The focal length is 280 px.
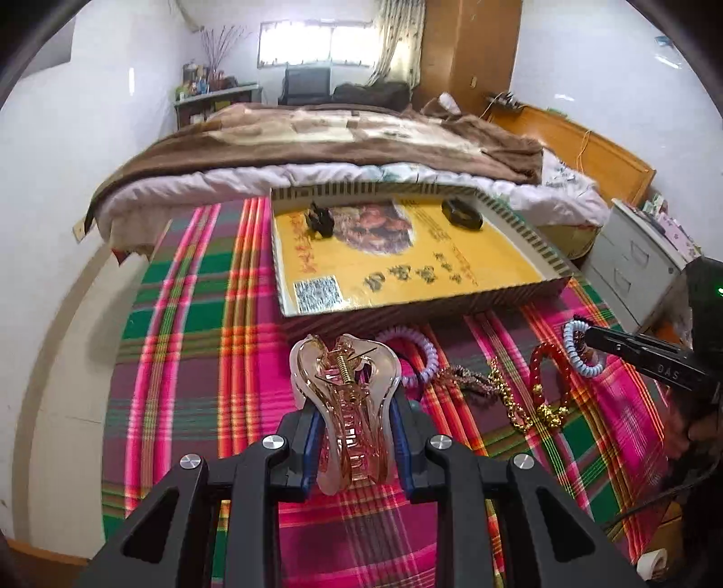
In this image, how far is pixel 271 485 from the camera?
62mm

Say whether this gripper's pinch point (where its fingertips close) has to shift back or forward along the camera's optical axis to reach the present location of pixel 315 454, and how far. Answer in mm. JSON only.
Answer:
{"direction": "back", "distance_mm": 53}

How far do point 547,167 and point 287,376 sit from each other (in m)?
1.438

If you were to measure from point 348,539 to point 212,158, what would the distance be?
805 mm

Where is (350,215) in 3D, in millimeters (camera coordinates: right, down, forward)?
(-10, -129, 338)

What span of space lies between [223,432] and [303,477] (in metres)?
0.115

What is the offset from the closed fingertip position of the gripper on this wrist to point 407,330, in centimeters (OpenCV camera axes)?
(3.9, -2.4, 8.6)

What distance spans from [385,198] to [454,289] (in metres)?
0.192

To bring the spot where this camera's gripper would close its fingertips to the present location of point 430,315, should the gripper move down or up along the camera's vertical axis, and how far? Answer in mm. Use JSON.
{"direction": "up", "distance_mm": 36}

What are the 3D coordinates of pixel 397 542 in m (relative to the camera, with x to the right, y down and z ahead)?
(0.022, 0.128, 0.118)

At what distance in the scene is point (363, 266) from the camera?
0.268 meters

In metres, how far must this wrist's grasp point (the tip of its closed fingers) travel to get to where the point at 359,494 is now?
0.069

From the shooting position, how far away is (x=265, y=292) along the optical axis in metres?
0.240

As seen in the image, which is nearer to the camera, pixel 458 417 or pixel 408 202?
pixel 458 417

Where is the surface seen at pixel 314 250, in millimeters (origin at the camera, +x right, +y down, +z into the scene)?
(-46, -69, 281)

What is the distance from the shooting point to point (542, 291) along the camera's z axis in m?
0.254

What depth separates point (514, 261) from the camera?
1.032ft

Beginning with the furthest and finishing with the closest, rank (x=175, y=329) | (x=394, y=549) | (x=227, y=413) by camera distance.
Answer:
(x=175, y=329) > (x=227, y=413) > (x=394, y=549)

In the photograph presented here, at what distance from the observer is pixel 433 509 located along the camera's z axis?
0.132m

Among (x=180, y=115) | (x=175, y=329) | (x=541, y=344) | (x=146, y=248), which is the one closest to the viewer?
(x=175, y=329)

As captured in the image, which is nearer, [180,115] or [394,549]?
[394,549]

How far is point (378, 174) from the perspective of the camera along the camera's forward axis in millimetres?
616

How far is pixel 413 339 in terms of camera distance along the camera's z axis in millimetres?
213

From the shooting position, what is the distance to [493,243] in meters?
0.336

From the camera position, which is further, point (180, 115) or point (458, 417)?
point (180, 115)

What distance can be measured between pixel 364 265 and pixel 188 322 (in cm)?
17.3

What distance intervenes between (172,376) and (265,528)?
0.175 m
